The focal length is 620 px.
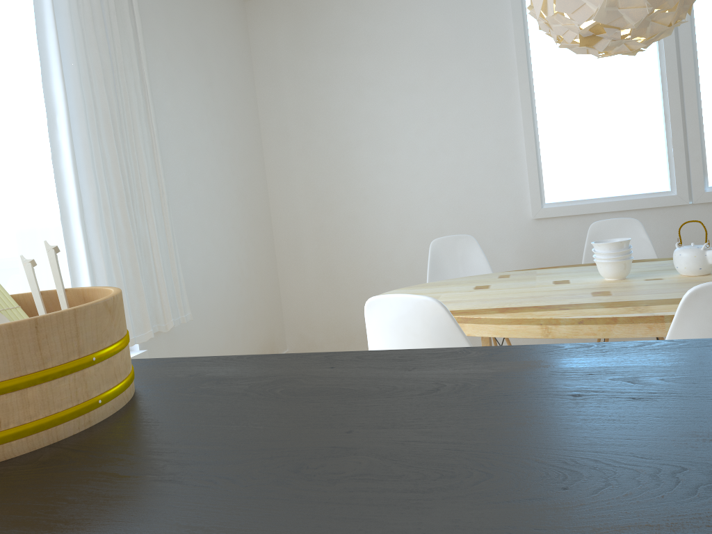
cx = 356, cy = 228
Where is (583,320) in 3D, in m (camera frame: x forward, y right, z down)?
(1.90, 0.70, 0.29)

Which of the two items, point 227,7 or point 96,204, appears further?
point 227,7

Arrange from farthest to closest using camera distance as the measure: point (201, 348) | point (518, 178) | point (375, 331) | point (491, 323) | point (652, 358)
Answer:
point (518, 178)
point (201, 348)
point (491, 323)
point (375, 331)
point (652, 358)

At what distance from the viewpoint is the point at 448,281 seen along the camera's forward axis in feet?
9.62

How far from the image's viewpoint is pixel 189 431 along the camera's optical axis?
2.13 ft

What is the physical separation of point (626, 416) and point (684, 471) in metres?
0.11

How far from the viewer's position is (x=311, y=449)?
566 mm

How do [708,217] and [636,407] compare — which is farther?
[708,217]

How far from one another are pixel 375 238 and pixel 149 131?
181 centimetres

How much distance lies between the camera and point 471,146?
13.7 ft

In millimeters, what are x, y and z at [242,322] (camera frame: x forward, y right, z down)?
(4057, -749, 620)

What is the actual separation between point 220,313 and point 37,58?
1766 millimetres

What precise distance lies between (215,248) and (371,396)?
10.7 ft

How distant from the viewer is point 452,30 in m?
4.14

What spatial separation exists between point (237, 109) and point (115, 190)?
1.61 metres

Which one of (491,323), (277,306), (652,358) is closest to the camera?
(652,358)

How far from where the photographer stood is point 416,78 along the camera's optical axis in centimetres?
423

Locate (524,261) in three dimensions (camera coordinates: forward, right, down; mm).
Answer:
(4123, 1130, 225)

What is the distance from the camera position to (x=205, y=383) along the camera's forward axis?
0.83 m

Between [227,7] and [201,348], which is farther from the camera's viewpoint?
[227,7]

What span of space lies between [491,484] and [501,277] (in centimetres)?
246

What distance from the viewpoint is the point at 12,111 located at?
8.38 ft

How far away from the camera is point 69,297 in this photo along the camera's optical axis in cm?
93
